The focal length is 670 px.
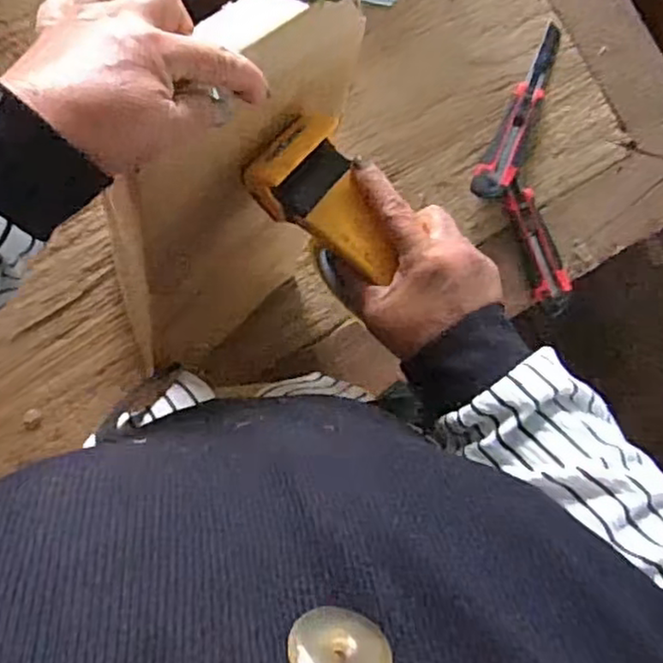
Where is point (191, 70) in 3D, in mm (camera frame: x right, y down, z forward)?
(-69, -129, 319)

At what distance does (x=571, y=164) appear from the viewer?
0.721 meters

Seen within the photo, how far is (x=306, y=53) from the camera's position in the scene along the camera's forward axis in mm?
397

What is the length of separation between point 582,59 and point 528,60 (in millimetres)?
63

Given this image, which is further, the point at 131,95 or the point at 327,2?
the point at 327,2

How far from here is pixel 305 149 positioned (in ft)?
1.370

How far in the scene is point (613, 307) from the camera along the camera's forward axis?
5.289 ft

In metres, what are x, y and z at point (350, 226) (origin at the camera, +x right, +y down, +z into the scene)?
(0.013, -0.070, 0.436)

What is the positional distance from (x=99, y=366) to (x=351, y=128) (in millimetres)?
370

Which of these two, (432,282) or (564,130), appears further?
(564,130)

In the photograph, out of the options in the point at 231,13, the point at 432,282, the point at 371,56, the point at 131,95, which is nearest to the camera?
the point at 131,95

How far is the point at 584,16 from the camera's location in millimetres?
708

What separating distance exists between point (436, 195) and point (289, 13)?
14.62 inches

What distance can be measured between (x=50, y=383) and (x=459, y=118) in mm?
519

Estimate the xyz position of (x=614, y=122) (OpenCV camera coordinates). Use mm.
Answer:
(317, -235, 720)

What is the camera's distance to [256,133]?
0.412m

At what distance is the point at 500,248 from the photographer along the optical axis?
28.72 inches

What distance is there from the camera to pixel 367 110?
2.329ft

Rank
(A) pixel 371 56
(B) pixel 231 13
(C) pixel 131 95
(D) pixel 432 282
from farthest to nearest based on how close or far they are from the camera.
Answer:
(A) pixel 371 56 > (D) pixel 432 282 > (B) pixel 231 13 > (C) pixel 131 95

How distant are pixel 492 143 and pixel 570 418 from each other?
404mm

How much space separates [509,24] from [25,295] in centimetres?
59.7

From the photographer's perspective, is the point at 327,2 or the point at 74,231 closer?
the point at 327,2

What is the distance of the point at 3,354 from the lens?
2.317ft
